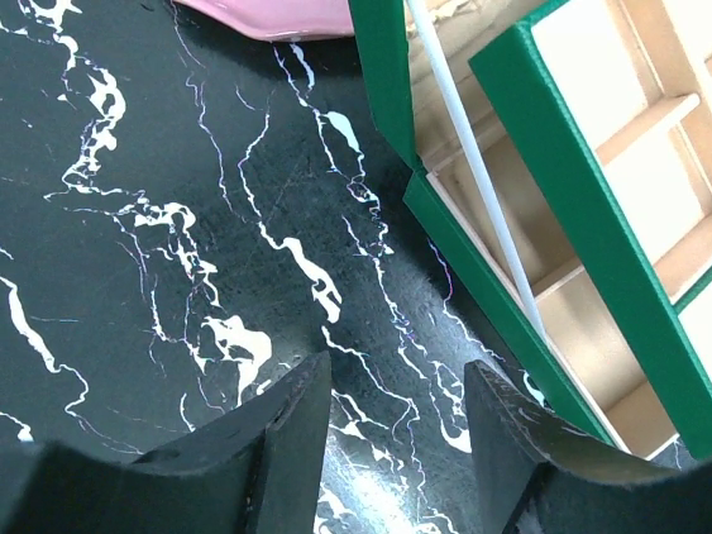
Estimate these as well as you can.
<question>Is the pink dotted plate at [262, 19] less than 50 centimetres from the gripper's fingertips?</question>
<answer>yes</answer>
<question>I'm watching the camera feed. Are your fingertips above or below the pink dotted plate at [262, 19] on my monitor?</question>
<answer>below</answer>
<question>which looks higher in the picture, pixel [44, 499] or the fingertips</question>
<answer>the fingertips</answer>
